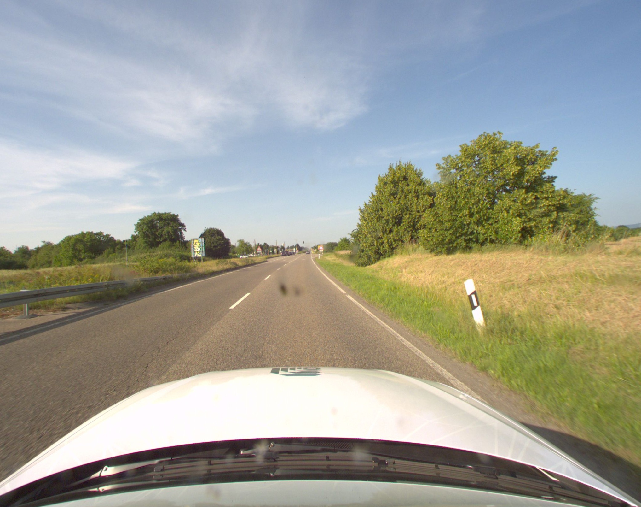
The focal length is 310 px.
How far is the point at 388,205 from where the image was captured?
2596 cm

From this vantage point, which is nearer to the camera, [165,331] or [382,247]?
[165,331]

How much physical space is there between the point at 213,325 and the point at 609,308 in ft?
21.8

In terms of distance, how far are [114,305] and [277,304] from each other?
4881 millimetres

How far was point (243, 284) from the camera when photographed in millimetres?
14279

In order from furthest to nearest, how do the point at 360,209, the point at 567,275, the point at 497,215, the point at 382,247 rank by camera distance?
1. the point at 360,209
2. the point at 382,247
3. the point at 497,215
4. the point at 567,275

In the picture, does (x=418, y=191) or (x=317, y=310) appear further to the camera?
(x=418, y=191)

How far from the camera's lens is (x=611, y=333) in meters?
4.34

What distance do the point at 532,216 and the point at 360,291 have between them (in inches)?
308

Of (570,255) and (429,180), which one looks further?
(429,180)

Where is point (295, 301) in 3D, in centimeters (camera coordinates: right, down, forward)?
(-81, 145, 930)

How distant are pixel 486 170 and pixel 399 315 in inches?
438

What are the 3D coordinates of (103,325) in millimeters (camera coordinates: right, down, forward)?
(-4641, 1517, 6112)

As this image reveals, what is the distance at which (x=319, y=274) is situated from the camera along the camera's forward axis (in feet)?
65.1

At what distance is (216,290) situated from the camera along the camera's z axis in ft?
38.8

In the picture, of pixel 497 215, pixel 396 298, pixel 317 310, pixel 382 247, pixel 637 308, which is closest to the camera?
pixel 637 308

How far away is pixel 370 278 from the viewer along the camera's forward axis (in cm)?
1475

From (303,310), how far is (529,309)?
183 inches

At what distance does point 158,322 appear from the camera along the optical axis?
6402 millimetres

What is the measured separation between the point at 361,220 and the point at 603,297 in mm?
22741

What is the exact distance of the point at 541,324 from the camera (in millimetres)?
5217

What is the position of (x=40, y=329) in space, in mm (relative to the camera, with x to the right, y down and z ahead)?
(-5699, 1538, 5699)

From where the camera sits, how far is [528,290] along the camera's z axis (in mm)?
6979
